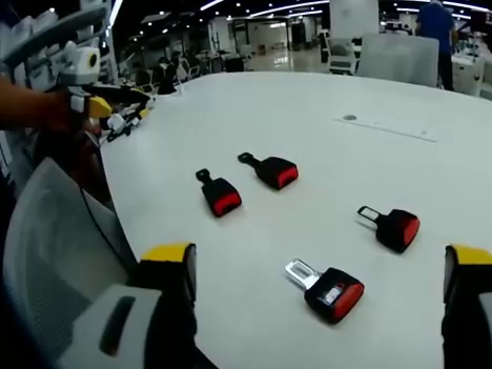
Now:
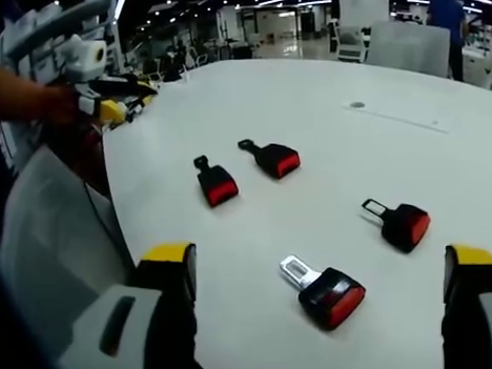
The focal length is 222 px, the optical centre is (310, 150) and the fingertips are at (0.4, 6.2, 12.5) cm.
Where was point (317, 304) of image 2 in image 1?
[322, 300]
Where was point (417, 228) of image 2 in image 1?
[408, 231]
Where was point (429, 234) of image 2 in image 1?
[420, 236]
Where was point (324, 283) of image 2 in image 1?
[326, 281]
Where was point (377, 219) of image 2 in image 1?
[372, 223]
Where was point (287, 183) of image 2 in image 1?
[287, 193]
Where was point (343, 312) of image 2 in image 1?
[345, 307]
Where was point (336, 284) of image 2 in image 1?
[338, 282]
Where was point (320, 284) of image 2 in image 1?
[323, 283]
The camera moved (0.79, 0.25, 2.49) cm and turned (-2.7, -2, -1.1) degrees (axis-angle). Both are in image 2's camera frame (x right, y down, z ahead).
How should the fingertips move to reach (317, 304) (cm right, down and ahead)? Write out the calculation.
In image 1: (322, 300)
Lens distortion: noticeable, but triangulation still works here
Without the rotation = (322, 300) rotated by (2.7, 2, 1.1) degrees = (327, 286)
Disparity in y = 286 - 304 = -18 px
Pixels from centre = 286 - 150 = 136 px
Depth = (focal length × move down - pixels from centre × move ahead) / disparity = (222 × 0.25 - 136 × 2.49) / (-18) = (55.5 - 338.64) / (-18) = -283.14 / (-18) = 15.7 cm
Right of the camera ≈ 0.6 cm
Down from the camera ≈ 13.1 cm
From the fingertips = (right, down, depth) - fingertips = (0.6, 13.1, 15.7) - (0.4, 6.2, 12.5) = (0.2, 6.9, 3.2) cm
Between the fingers? no
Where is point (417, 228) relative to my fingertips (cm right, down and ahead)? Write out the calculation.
In image 1: (408, 231)
Lens distortion: too large to triangulate
Estimated depth ≈ 21.2 cm
Right of the camera ≈ 11.7 cm
Down from the camera ≈ 8.5 cm
From the fingertips = (right, down, depth) - fingertips = (11.7, 8.5, 21.2) - (0.4, 6.2, 12.5) = (11.3, 2.3, 8.7) cm
Between the fingers? no
